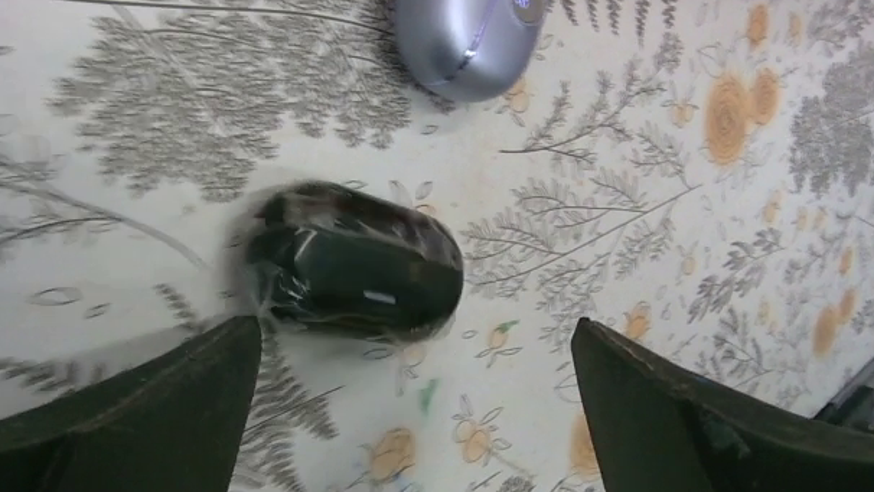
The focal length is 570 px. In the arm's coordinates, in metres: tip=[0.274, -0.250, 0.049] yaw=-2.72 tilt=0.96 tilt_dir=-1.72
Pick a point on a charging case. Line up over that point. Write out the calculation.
Charging case: pixel (476, 2)
Spot straight below the gripper: (406, 328)
Offset right in the picture ≈ 0.021 m
Offset up in the picture ≈ 0.088 m
Picture right, in the arm's axes = (cos(yaw), sin(yaw)) = (cos(-2.72), sin(-2.72)) = (-0.912, -0.409)
Picture up, in the arm's axes = (-sin(yaw), cos(yaw)) = (0.409, -0.912)
Move = offset right × picture right + offset up × picture up = 0.021 × (-0.912, -0.409) + 0.088 × (0.409, -0.912) = (0.017, -0.089) m
Goal = tip + move = (0.274, -0.250) + (0.017, -0.089) = (0.291, -0.339) m
Distance to move = √(0.017² + (-0.089)²) = 0.091 m
Lined up to begin with (within 0.02 m)? 0.091 ≥ 0.02, so no
